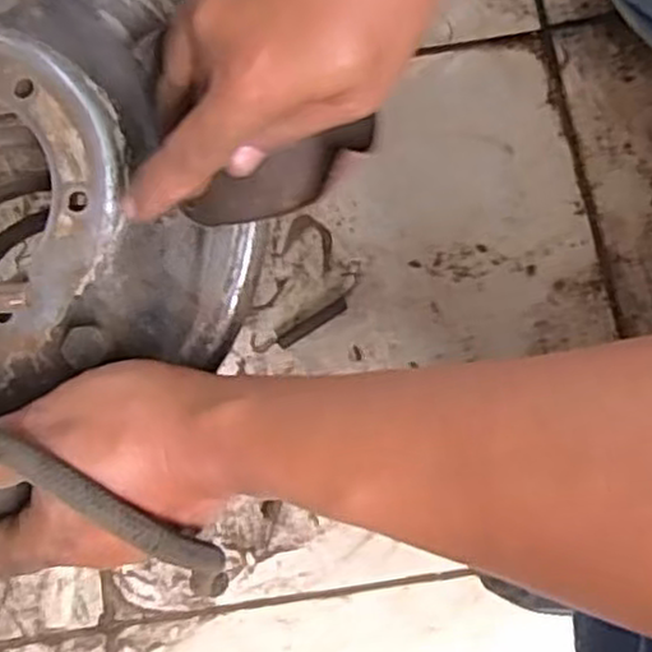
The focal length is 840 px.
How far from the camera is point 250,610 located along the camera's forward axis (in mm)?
613

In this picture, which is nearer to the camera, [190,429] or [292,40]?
[292,40]

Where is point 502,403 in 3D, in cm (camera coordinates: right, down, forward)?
(5.0, 2.1, 24.4)

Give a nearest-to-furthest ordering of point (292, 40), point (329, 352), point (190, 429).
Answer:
1. point (292, 40)
2. point (190, 429)
3. point (329, 352)

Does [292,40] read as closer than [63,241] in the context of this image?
Yes

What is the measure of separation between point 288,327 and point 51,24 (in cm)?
32.6

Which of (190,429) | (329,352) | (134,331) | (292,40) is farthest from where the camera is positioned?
(329,352)

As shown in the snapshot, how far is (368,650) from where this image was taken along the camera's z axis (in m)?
0.615

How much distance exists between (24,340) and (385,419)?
6.71 inches

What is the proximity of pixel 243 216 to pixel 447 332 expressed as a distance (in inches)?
13.24

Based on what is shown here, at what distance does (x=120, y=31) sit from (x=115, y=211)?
8.5 cm

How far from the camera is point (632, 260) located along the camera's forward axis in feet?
2.145

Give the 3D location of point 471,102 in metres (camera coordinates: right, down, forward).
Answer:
(0.118, -0.183, 0.676)

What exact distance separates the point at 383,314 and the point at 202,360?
0.321 m

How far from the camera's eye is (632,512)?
20.9 centimetres

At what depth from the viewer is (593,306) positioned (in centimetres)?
64.7

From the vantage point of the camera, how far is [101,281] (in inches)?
13.82

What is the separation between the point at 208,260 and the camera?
0.344 meters

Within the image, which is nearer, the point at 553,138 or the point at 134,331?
the point at 134,331

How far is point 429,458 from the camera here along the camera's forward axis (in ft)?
0.805

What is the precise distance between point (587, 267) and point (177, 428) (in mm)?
442

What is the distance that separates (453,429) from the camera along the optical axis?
0.246 meters

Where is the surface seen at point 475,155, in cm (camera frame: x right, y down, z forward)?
(11.9, -13.8, 66.8)
